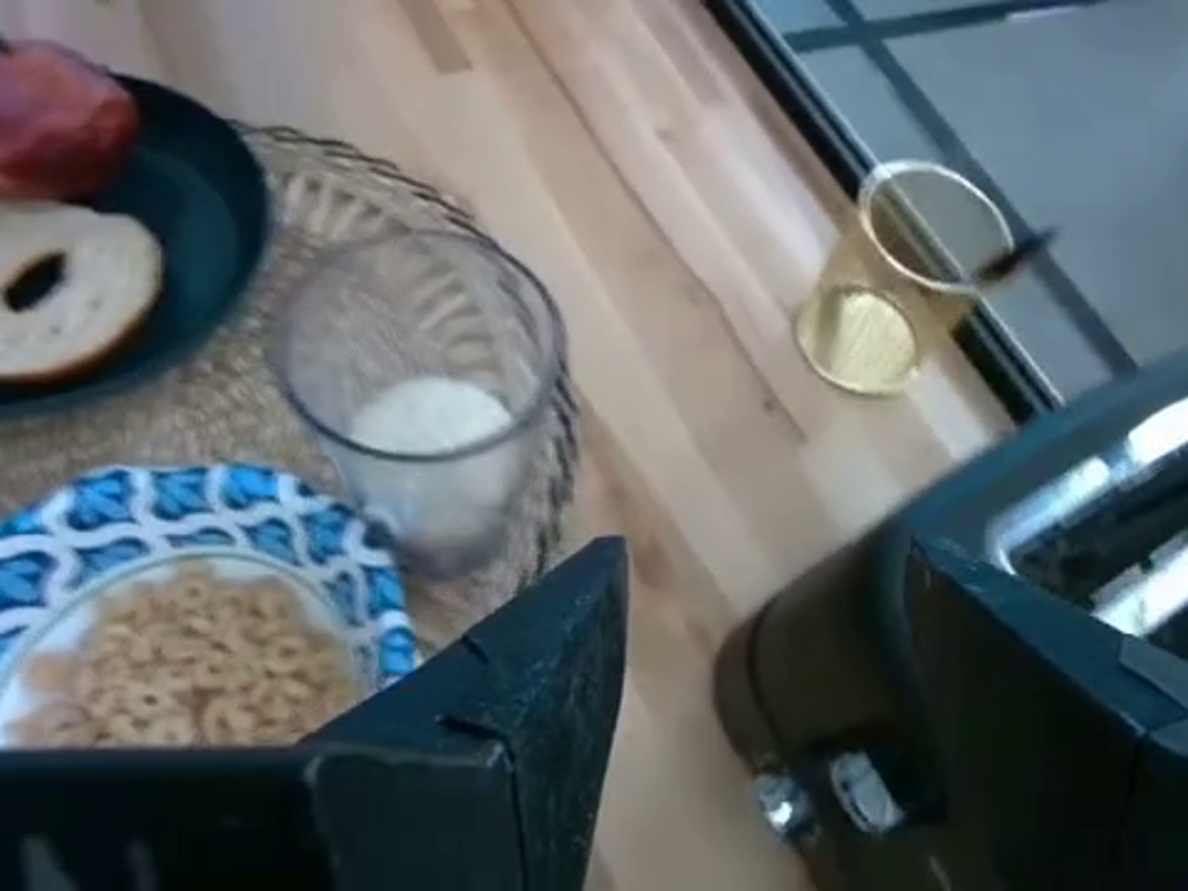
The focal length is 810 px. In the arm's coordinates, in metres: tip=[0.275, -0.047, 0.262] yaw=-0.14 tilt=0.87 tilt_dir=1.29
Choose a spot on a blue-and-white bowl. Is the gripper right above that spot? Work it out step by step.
Blue-and-white bowl: pixel (16, 580)
Spot straight below the gripper: (626, 779)
Error right in the picture ≈ -0.233 m
Error up in the picture ≈ 0.058 m
Picture right, in the arm's axes = (cos(yaw), sin(yaw)) = (cos(-0.14), sin(-0.14)) = (0.990, -0.140)
Picture up, in the arm's axes = (-sin(yaw), cos(yaw)) = (0.140, 0.990)
Move = error right × picture right + error up × picture up = -0.233 × (0.990, -0.140) + 0.058 × (0.140, 0.990) = (-0.223, 0.090) m
New position = tip + move = (0.275, -0.047) + (-0.223, 0.090) = (0.052, 0.043) m
Length of the move = √((-0.223)² + 0.090²) = 0.240 m
Lined up (within 0.02 m)? 0.240 ≥ 0.02, so no
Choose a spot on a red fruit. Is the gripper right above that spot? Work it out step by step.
Red fruit: pixel (33, 127)
Spot straight below the gripper: (626, 779)
Error right in the picture ≈ -0.281 m
Error up in the picture ≈ 0.251 m
Picture right, in the arm's axes = (cos(yaw), sin(yaw)) = (cos(-0.14), sin(-0.14)) = (0.990, -0.140)
Picture up, in the arm's axes = (-sin(yaw), cos(yaw)) = (0.140, 0.990)
Move = error right × picture right + error up × picture up = -0.281 × (0.990, -0.140) + 0.251 × (0.140, 0.990) = (-0.243, 0.288) m
New position = tip + move = (0.275, -0.047) + (-0.243, 0.288) = (0.032, 0.241) m
Length of the move = √((-0.243)² + 0.288²) = 0.377 m
Lined up (within 0.02 m)? 0.377 ≥ 0.02, so no
